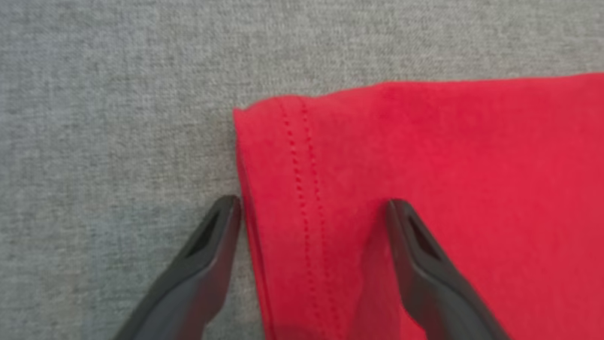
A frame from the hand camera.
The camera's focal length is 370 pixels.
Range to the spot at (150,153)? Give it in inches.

3.9 inches or so.

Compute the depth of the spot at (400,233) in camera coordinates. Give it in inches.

I'd estimate 3.6 inches.

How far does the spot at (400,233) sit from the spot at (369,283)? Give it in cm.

About 2.1 centimeters, straight-line.

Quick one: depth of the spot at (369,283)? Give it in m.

Estimated at 0.104 meters.

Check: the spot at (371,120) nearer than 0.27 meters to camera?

yes

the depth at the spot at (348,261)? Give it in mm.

Around 104 millimeters.

